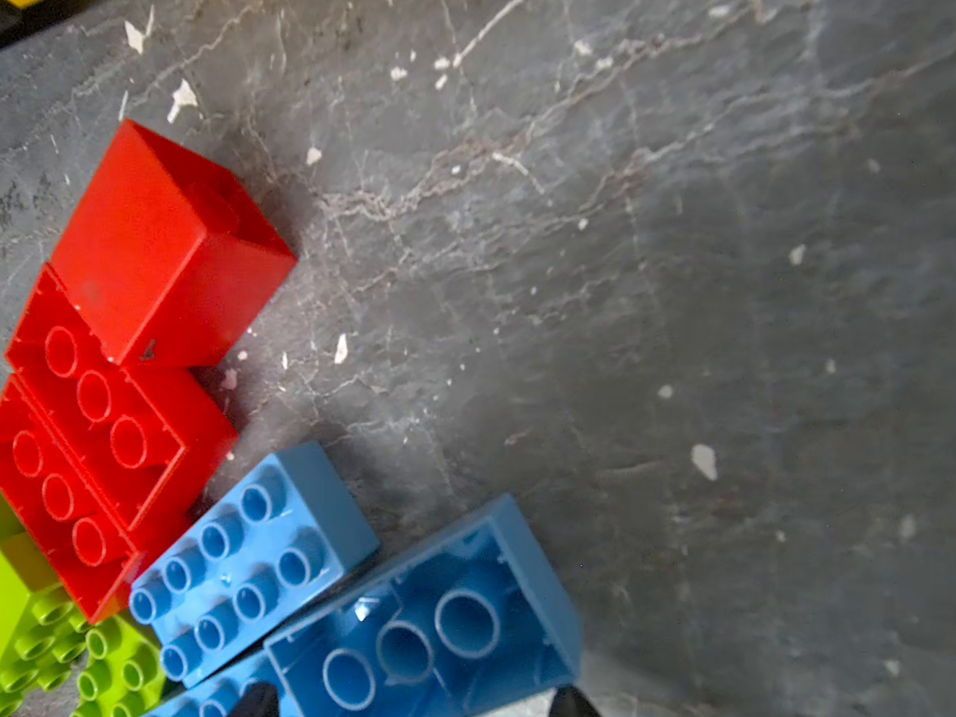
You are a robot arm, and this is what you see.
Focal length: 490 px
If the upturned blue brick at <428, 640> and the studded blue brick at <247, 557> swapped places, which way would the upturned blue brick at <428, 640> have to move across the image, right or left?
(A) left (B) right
(A)
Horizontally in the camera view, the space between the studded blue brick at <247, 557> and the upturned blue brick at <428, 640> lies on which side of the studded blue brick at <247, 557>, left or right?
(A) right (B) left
(A)
